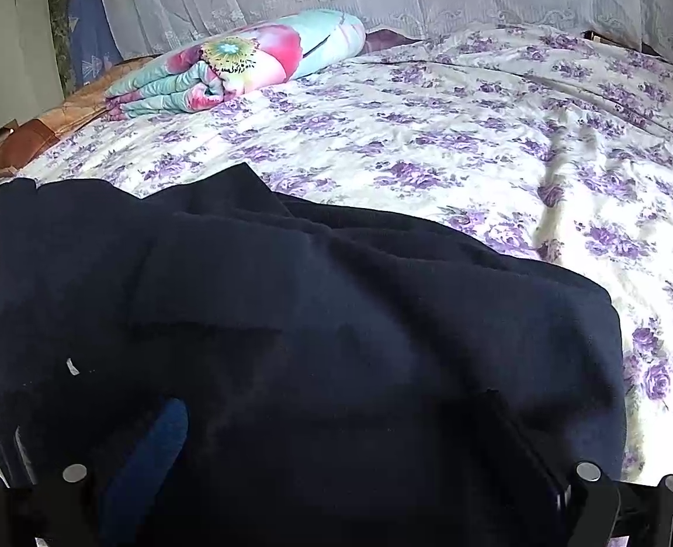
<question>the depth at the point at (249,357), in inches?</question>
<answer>4.6 in</answer>
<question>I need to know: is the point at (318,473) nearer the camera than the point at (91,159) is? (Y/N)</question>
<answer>Y</answer>
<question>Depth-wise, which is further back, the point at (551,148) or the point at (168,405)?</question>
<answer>The point at (551,148)</answer>
